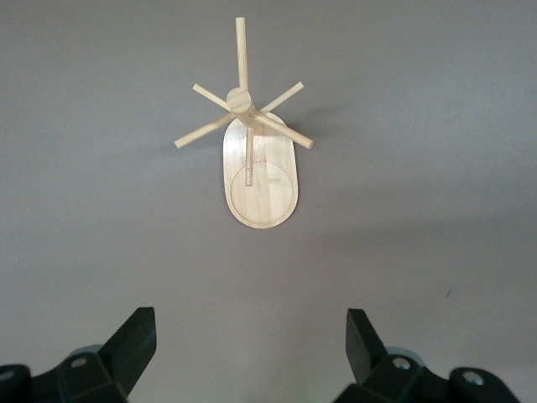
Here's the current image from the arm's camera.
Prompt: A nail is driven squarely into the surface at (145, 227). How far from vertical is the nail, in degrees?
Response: 0

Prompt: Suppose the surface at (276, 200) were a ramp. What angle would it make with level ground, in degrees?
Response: 1

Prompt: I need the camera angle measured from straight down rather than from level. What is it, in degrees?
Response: 7

